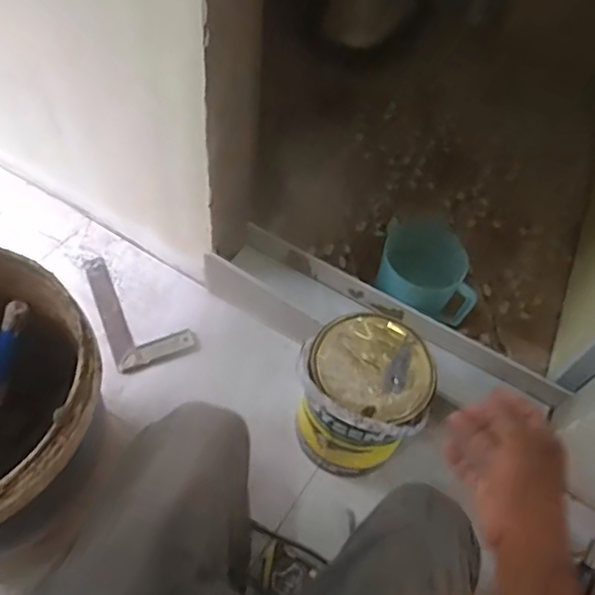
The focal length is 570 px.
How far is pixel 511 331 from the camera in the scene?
3.361 ft

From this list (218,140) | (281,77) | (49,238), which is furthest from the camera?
(281,77)

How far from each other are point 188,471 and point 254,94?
0.50 meters

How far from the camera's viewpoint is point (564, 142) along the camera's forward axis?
1.32 meters

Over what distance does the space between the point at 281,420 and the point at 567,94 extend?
3.764 ft

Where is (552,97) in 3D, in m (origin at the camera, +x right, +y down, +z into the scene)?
(0.640, -0.501, 1.441)

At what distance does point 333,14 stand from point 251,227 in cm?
69.8

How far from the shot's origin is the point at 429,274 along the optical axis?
910mm

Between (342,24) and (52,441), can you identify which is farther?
(342,24)

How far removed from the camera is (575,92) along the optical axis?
1.48 m

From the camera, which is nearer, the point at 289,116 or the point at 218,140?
the point at 218,140

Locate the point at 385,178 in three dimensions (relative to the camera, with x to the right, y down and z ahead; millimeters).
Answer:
(182, -247, 1188)

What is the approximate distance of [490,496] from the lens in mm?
449

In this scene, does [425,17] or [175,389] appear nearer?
[175,389]

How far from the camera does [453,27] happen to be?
1.50 m

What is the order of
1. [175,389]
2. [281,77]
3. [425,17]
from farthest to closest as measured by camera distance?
[425,17] → [281,77] → [175,389]

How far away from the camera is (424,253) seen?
37.01 inches

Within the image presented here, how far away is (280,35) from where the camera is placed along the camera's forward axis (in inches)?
49.92

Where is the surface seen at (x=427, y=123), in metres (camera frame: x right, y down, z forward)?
(0.299, -0.400, 1.316)

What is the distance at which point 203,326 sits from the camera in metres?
0.99

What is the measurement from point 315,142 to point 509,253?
44.3 cm

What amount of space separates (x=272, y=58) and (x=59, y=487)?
36.04 inches

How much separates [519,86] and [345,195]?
649 millimetres
